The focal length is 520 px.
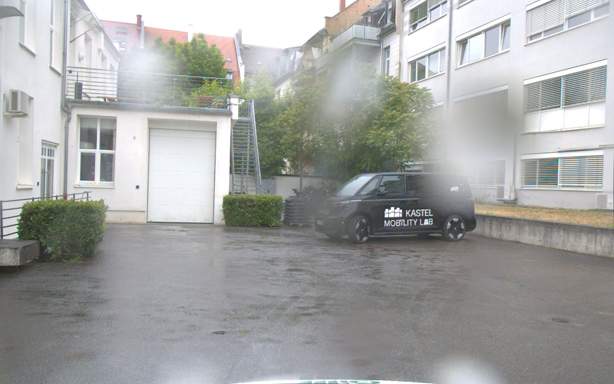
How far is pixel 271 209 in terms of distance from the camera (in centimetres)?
1749

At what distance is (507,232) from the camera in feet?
49.8

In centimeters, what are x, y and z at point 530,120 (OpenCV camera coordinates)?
(945, -283, 2232)

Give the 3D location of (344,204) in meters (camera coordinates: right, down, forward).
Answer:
(0.87, 0.39, 13.75)

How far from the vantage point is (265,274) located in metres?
8.16

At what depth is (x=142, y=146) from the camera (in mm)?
18482

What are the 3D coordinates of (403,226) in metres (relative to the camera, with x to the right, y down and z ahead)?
(2.53, 0.98, 14.23)

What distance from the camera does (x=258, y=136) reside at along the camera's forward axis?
30.3 m

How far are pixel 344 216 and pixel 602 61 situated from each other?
12022mm

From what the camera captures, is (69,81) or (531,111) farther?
(531,111)

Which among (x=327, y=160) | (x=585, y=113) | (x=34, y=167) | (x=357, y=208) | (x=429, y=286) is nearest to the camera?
(x=429, y=286)

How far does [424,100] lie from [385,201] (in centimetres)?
1429

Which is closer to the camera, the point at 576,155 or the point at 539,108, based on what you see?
the point at 576,155

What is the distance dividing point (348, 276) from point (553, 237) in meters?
7.80

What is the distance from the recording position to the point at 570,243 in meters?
13.0

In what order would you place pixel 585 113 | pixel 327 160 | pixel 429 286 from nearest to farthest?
pixel 429 286
pixel 585 113
pixel 327 160

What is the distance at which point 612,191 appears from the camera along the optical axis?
18052mm

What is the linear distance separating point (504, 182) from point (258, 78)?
16.6 metres

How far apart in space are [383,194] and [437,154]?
1583cm

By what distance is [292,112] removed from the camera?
2645 cm

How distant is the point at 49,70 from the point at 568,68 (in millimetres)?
18654

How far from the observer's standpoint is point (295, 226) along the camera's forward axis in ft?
58.7
